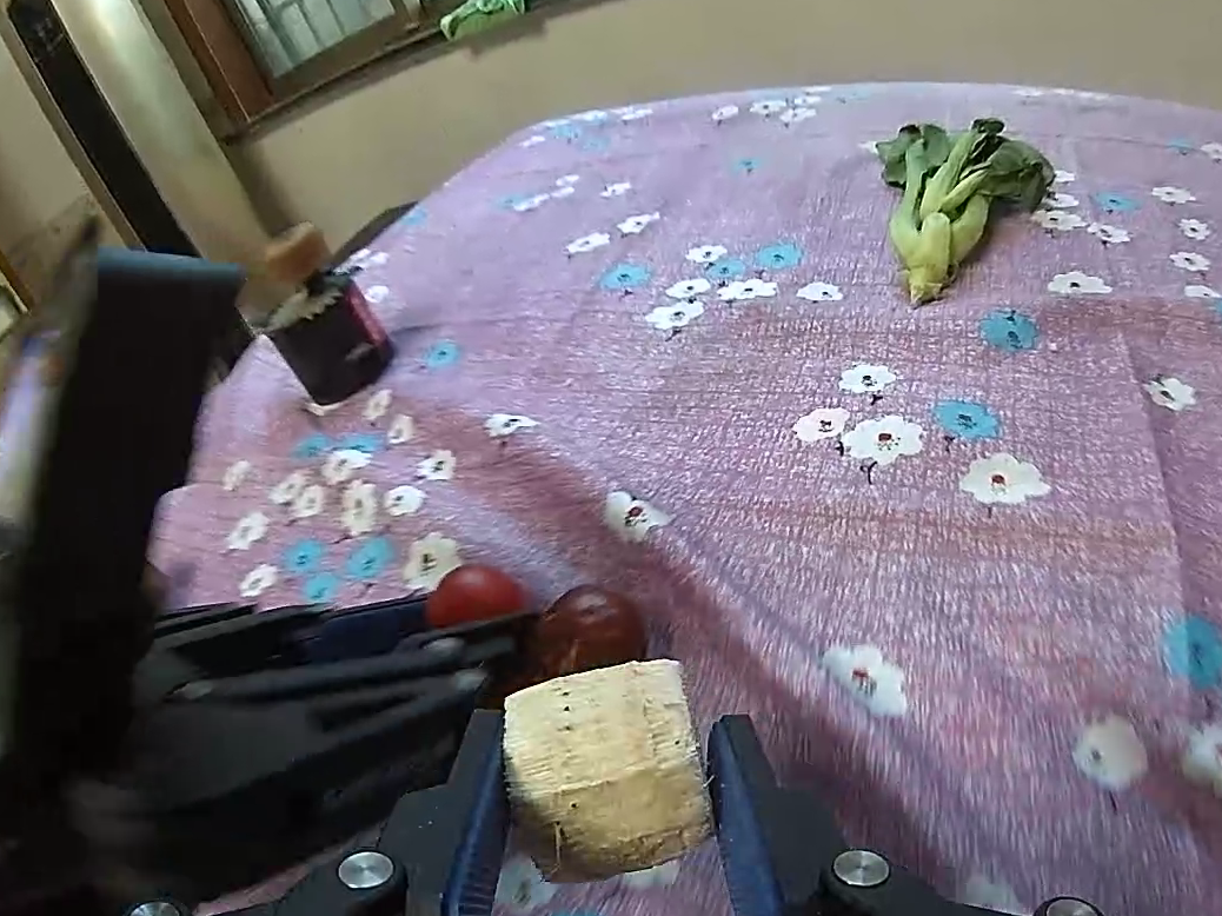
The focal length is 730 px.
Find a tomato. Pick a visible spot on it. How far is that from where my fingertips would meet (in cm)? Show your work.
Where the fingertips would meet: pixel (612, 747), depth: about 12.9 cm
Tomato: pixel (472, 592), depth: about 21.1 cm
Ahead = object depth - fingertip depth = 21.1 - 12.9 = 8.2 cm
Right of the fingertips: about -4.0 cm
Down from the fingertips: about -2.3 cm
Distance = sqrt(ahead^2 + right^2 + down^2) = sqrt(8.2^2 + (-4.0)^2 + (-2.3)^2) = 9.4 cm
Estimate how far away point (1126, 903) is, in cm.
11.1
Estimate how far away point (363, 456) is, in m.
0.313
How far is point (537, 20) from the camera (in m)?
1.107
